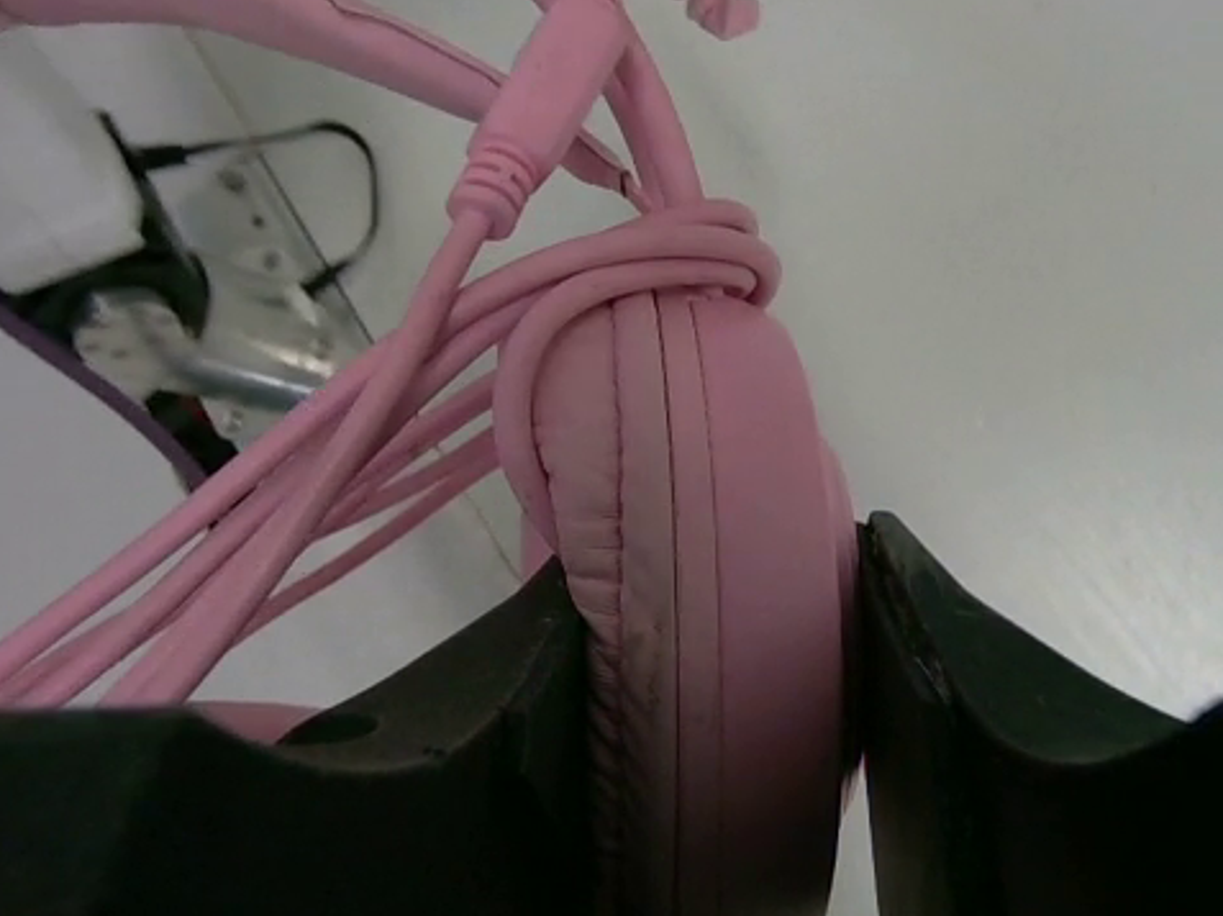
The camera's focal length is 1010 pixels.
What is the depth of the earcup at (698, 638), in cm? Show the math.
True size ≈ 2.7 cm
Opposite edges: (593, 652), (845, 621)
Apparent size = √((845 - 593)² + (652 - 621)²) = 254 px
Depth = focal length · true size / apparent size = 1010 · 2.7 / 254 = 10.7 cm
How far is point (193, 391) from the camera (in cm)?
44.6
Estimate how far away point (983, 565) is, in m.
0.411
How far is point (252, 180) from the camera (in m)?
0.529
